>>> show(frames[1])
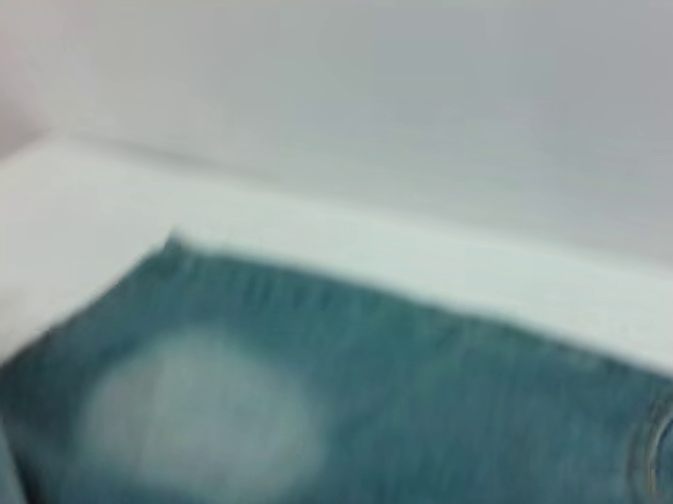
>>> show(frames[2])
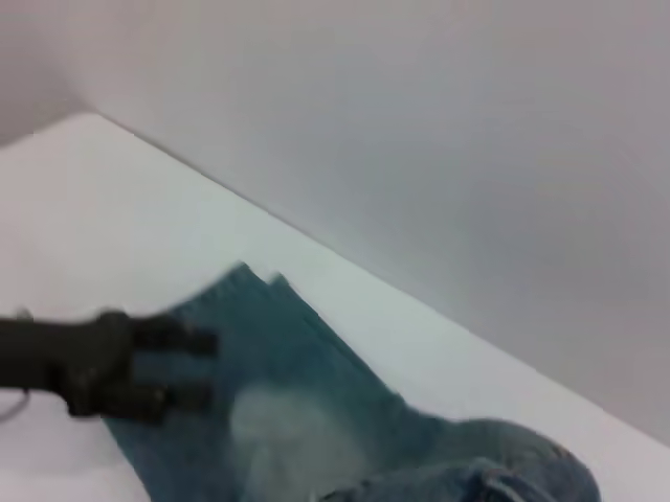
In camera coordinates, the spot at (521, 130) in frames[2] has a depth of 362mm.
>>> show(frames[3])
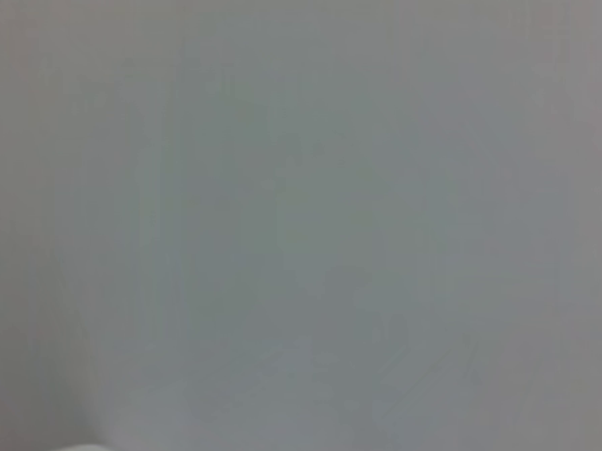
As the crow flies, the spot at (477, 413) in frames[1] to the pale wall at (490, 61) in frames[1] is 168mm.
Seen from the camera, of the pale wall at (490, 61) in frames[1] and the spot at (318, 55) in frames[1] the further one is the spot at (318, 55) in frames[1].
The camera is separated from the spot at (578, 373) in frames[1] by 372mm.
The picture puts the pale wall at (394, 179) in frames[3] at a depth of 450mm.
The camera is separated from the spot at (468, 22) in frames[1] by 414mm.
